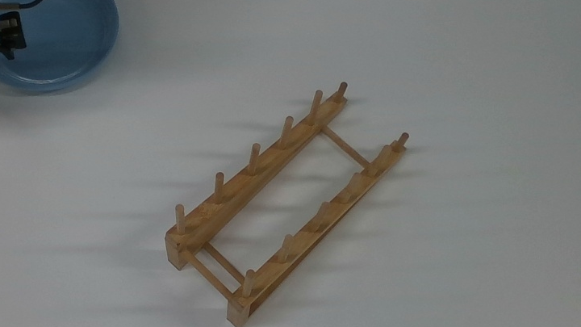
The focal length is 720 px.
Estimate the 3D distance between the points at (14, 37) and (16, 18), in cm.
2.4
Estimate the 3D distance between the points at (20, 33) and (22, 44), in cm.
4.6
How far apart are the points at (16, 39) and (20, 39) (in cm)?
0.8
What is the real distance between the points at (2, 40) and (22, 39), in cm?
3.9
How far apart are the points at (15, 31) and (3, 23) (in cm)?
1.6
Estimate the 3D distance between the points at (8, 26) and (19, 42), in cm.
3.9
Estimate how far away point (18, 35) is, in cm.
83.8
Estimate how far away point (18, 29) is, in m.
0.832
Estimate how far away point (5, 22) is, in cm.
82.8
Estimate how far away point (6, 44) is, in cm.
87.6
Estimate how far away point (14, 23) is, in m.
0.829
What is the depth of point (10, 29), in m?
0.829
